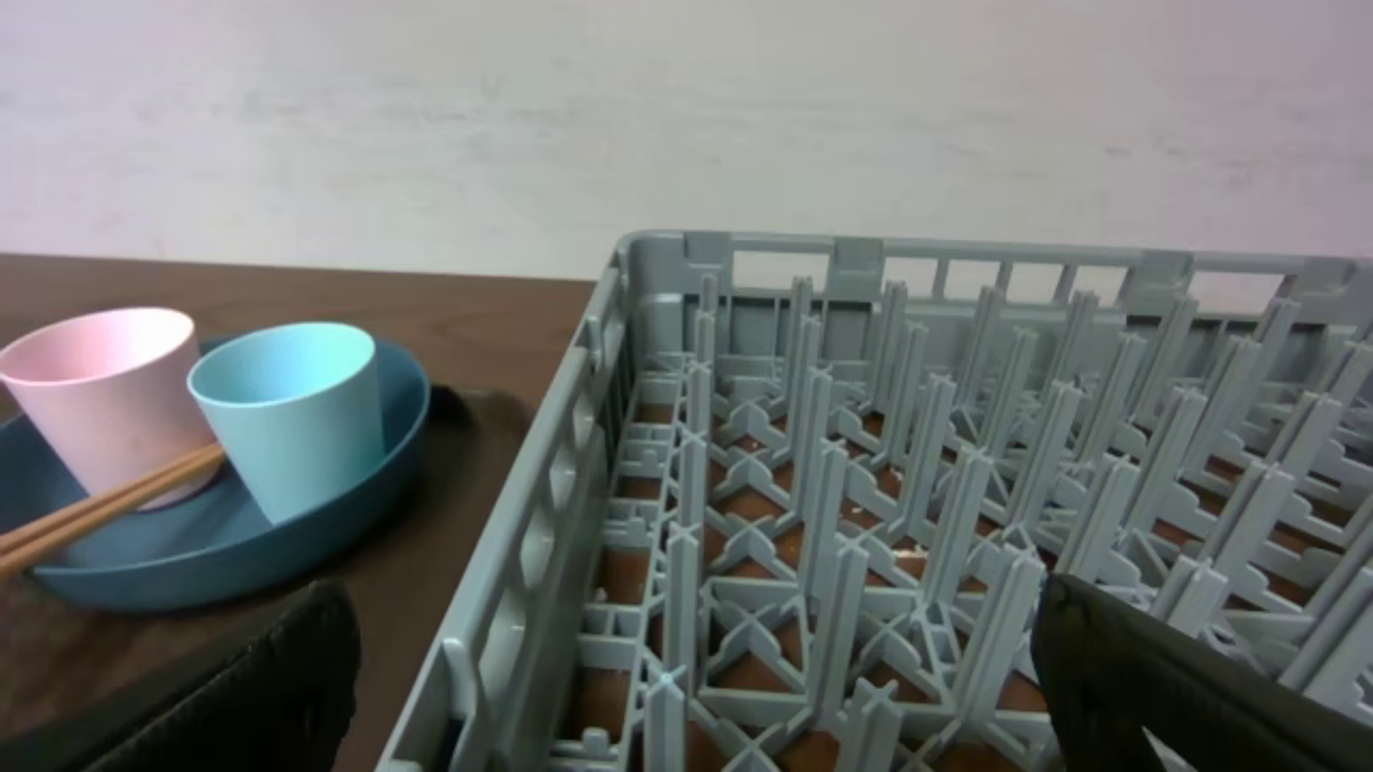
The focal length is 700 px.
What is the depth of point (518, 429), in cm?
42.1
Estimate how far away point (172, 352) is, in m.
0.32
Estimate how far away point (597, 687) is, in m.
0.27
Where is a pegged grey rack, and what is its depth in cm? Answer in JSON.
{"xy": [912, 472], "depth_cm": 33.9}
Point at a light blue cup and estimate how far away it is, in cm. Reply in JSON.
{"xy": [279, 406], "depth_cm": 28.0}
